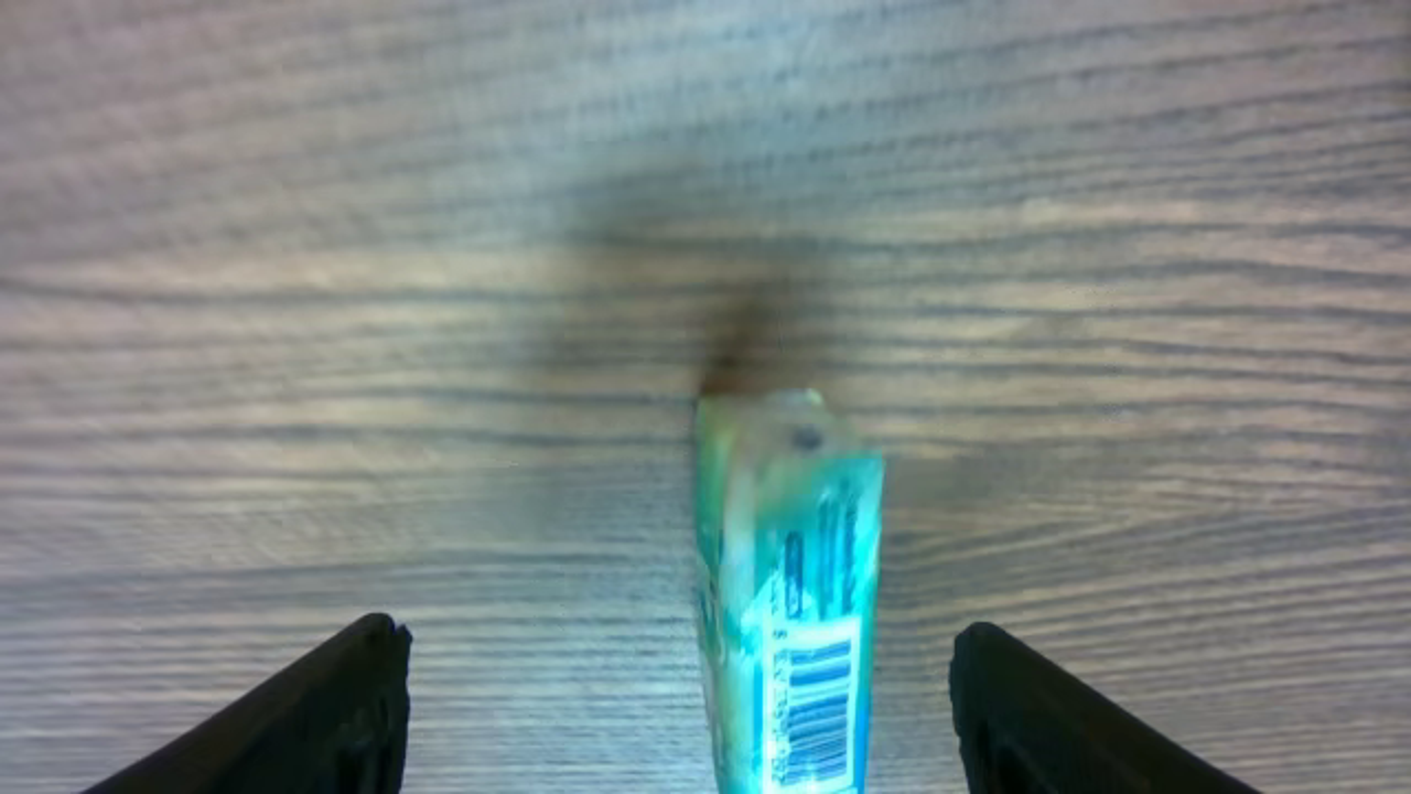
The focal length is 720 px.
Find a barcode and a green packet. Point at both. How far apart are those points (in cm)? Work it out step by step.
Barcode: at (816, 658), depth ≈ 11.0 cm
Green packet: at (785, 470), depth ≈ 10.7 cm
Offset across the image ≈ 3.0 cm
Depth offset = 11.0 - 10.7 = 0.3 cm
Distance = sqrt(offset across the image^2 + depth offset^2) = sqrt(3.0^2 + 0.3^2) = 3.0 cm
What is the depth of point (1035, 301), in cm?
15.4
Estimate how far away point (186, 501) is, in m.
0.165
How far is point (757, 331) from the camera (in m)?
0.156
